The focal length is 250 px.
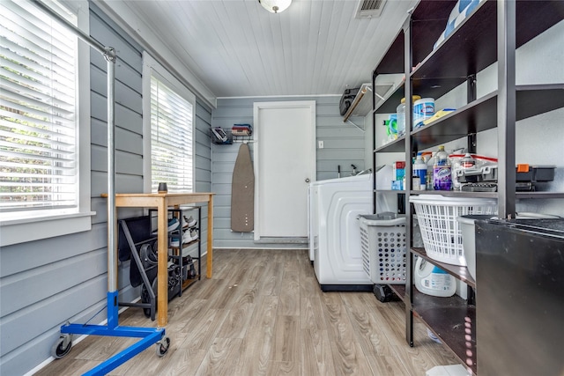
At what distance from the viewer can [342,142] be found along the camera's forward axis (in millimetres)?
3475

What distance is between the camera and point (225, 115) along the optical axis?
140 inches

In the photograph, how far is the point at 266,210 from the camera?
3.52 meters

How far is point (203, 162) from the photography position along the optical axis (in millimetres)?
3273

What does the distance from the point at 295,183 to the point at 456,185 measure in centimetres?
245

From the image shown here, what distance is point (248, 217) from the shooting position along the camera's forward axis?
3441 mm

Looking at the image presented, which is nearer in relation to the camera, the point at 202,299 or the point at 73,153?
the point at 73,153

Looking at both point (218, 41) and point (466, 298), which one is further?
point (218, 41)

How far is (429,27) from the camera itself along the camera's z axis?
1348 millimetres

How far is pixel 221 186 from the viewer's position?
355 centimetres

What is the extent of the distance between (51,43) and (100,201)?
0.87m

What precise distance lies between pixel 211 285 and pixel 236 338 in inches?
33.9

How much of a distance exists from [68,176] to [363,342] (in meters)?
1.87

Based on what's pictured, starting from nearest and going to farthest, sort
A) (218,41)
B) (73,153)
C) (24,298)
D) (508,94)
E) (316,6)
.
(508,94), (24,298), (73,153), (316,6), (218,41)

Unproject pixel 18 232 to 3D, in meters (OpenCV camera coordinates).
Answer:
(-1.15, 0.20, 1.08)

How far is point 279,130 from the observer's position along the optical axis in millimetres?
3521

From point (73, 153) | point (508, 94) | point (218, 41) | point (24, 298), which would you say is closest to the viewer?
point (508, 94)

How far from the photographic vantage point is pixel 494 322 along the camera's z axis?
2.03 feet

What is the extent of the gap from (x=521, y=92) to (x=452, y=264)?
2.25ft

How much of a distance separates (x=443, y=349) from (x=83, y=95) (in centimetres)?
243

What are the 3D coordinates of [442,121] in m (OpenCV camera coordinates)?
(0.71, -0.30, 1.08)

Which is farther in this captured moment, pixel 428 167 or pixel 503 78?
pixel 428 167

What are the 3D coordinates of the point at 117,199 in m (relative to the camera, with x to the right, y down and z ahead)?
(-1.05, 0.07, 1.58)
